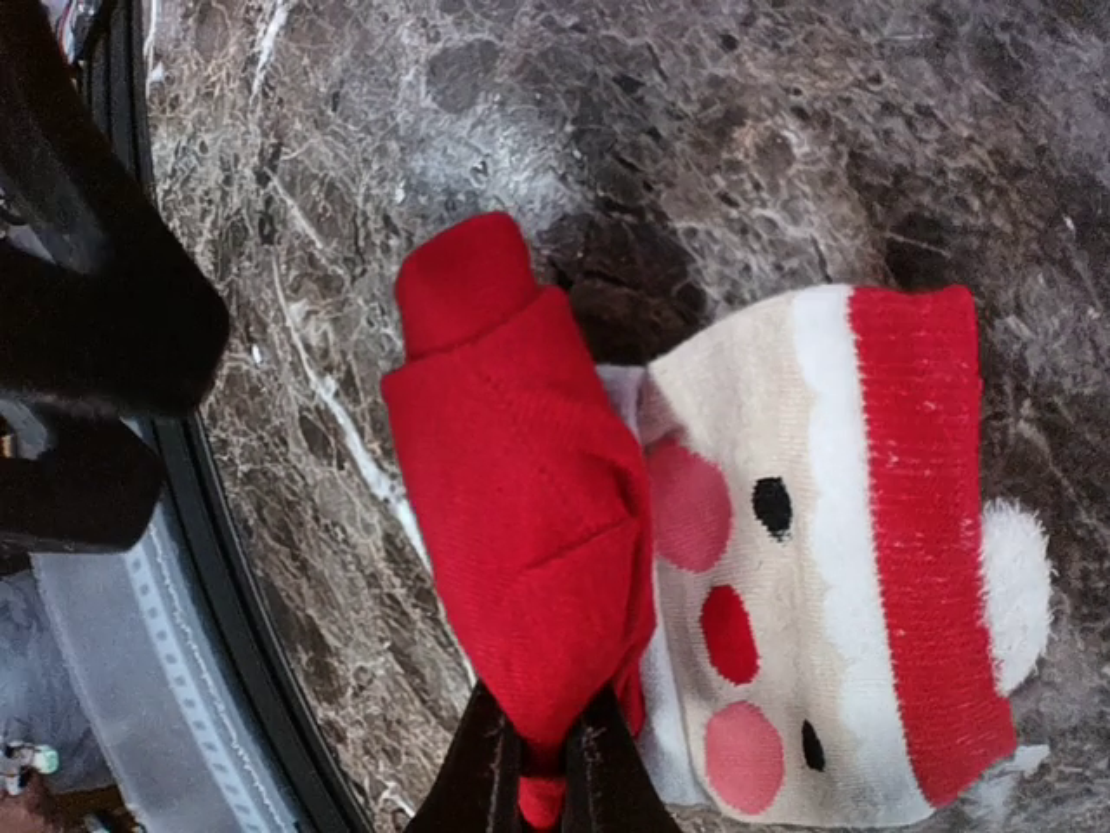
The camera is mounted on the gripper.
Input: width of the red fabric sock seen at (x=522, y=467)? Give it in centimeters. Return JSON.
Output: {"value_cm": 2.9}
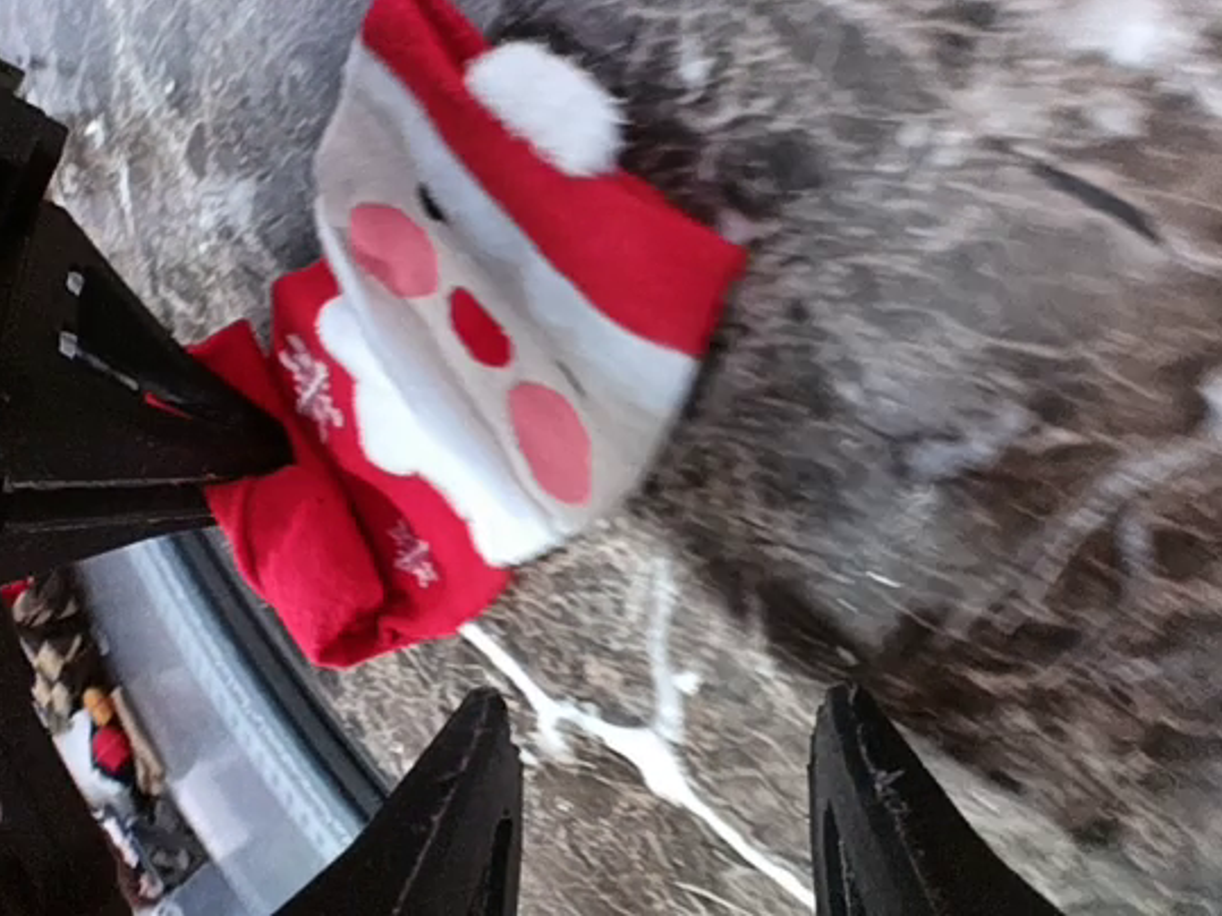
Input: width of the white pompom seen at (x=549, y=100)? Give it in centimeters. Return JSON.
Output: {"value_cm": 1.2}
